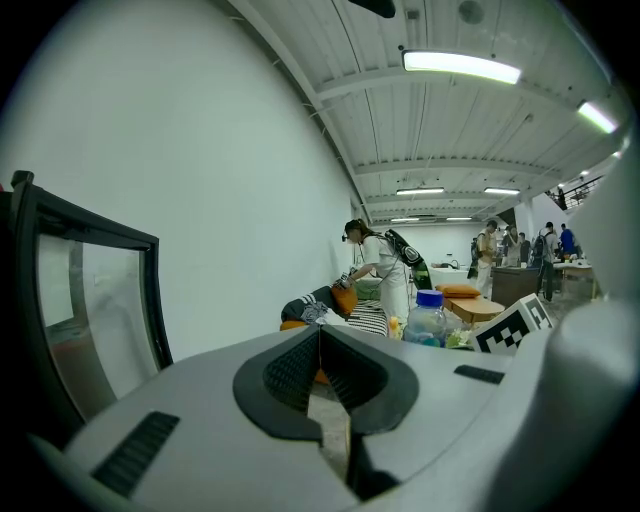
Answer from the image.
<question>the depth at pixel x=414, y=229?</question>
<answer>4.76 meters</answer>
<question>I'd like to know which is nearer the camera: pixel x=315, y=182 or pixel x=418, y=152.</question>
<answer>Pixel x=315, y=182</answer>
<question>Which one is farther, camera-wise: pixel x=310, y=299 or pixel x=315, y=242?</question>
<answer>Pixel x=315, y=242</answer>
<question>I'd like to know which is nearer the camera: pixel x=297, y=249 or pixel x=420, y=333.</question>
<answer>Pixel x=420, y=333</answer>
